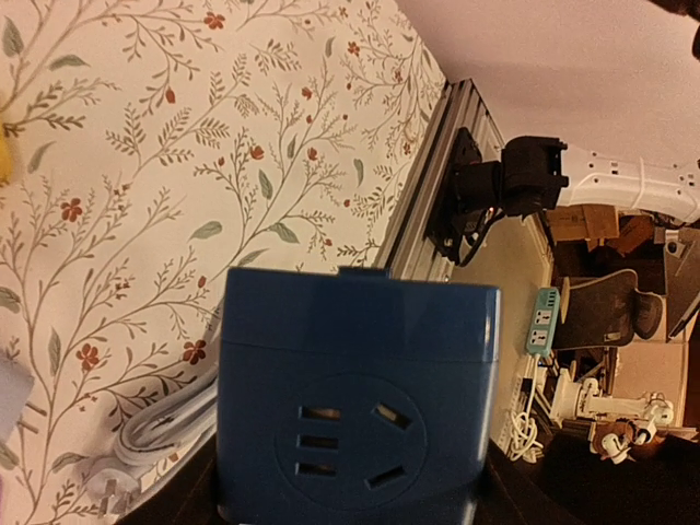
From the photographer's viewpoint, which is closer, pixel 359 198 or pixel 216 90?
pixel 216 90

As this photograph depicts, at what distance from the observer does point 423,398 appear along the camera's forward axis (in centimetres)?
6.9

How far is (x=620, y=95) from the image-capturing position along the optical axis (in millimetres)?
441

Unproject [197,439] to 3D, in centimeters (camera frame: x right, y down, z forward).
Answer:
(-9.5, 11.5, 20.4)

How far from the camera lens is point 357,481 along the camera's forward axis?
0.067 metres

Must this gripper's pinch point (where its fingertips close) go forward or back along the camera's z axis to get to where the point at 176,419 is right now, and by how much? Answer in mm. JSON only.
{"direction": "forward", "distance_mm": 97}

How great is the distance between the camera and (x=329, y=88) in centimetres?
33.0

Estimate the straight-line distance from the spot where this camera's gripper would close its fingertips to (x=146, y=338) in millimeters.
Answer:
175

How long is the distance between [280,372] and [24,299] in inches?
7.52

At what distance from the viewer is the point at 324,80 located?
12.79 inches

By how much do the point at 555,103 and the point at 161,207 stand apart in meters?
0.604

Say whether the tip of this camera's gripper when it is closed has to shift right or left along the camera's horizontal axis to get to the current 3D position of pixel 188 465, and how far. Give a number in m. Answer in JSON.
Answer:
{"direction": "left", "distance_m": 0.036}

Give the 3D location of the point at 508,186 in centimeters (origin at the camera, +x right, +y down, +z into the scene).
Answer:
(18.4, -8.0, 39.4)

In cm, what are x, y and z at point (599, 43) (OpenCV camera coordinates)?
(36.1, -30.4, 38.7)

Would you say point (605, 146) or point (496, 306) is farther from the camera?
point (605, 146)

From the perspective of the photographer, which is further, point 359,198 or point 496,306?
point 359,198

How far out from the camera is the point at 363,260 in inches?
14.07

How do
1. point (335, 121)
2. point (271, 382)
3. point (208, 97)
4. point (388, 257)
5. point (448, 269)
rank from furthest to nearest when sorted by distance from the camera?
point (448, 269) → point (388, 257) → point (335, 121) → point (208, 97) → point (271, 382)

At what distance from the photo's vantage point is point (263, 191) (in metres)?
0.278

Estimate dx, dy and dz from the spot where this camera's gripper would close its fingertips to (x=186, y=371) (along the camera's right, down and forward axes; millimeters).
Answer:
(-109, 25, 137)

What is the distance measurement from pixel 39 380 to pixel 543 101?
71.6 centimetres

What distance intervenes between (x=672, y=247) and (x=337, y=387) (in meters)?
0.941

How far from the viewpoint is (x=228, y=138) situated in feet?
0.840

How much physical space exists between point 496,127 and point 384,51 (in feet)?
1.070

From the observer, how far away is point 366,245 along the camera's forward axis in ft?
1.184

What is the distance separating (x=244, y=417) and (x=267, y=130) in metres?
0.254

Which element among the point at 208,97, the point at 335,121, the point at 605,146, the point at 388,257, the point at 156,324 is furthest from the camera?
the point at 605,146
